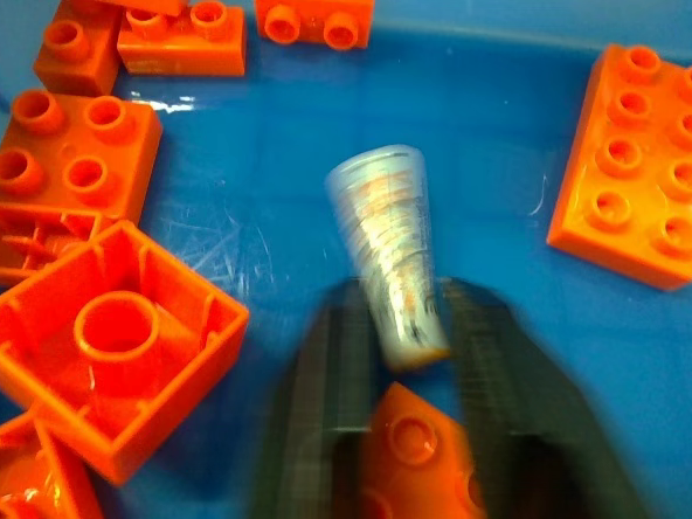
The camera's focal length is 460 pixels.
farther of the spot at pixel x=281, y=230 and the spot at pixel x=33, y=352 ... The spot at pixel x=281, y=230
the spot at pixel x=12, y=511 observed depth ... 7.2 centimeters
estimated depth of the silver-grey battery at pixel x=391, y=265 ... 9.7 centimeters
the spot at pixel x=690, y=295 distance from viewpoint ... 11.7 centimeters
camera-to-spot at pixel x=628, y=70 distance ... 12.4 centimeters
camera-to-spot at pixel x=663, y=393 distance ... 10.8 centimeters
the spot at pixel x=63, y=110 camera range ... 10.9 centimeters
